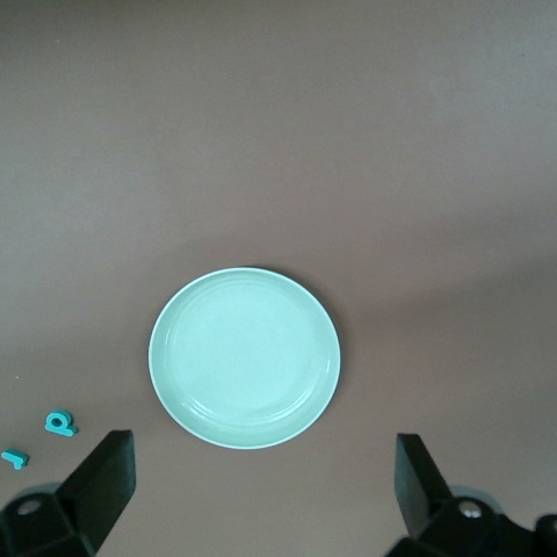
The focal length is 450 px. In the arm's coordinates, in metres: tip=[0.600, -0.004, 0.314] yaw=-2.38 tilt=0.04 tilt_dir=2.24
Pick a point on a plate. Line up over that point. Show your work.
Plate: pixel (245, 345)
Going straight down, the gripper lands at: (286, 290)
Gap right in the image: about -0.045 m
Gap up in the image: about -0.060 m
Image right, in the arm's axes = (cos(yaw), sin(yaw)) = (cos(-2.38), sin(-2.38)) = (-0.724, -0.690)
Image up, in the arm's axes = (-sin(yaw), cos(yaw)) = (0.690, -0.724)
Move = gap right * image right + gap up * image up = -0.045 * (-0.724, -0.690) + (-0.060) * (0.690, -0.724) = (-0.009, 0.074) m
Goal = tip + move = (0.600, -0.004) + (-0.009, 0.074) = (0.591, 0.070) m
Length of the move = sqrt((-0.009)^2 + 0.074^2) = 0.075 m
Lined up already (within 0.02 m)? 0.075 >= 0.02, so no
